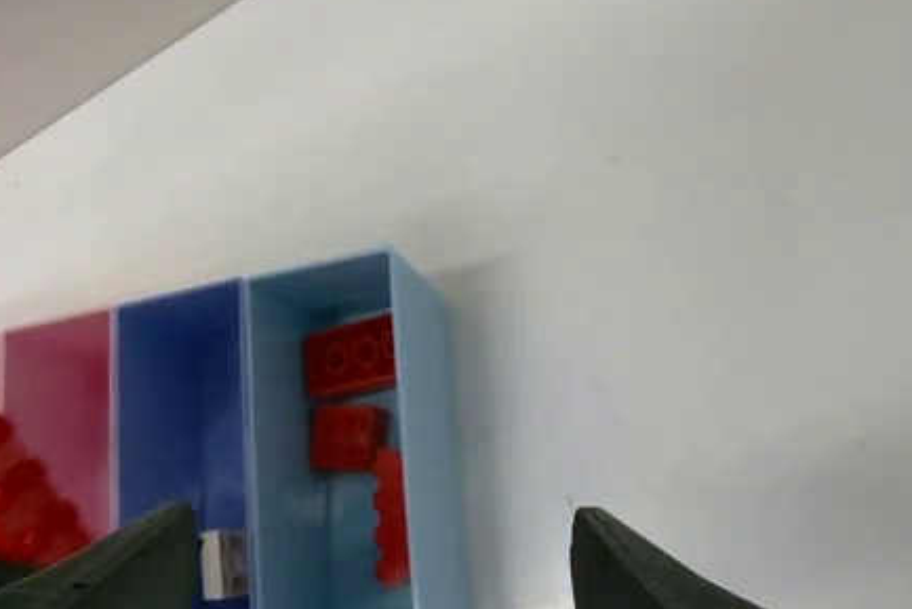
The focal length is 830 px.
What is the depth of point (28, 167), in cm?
54.4
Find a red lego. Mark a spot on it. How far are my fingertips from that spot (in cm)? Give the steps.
Where the fingertips would meet: pixel (379, 526), depth ≈ 14.9 cm
Red lego: pixel (348, 361), depth ≈ 40.4 cm
Ahead = object depth - fingertip depth = 40.4 - 14.9 = 25.5 cm
Right of the fingertips ≈ -2.5 cm
Down from the fingertips ≈ -4.7 cm
Total distance = √(ahead² + right² + down²) = √(25.5² + (-2.5)² + (-4.7)²) = 26.0 cm
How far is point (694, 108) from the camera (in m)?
0.386
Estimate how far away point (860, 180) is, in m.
0.355
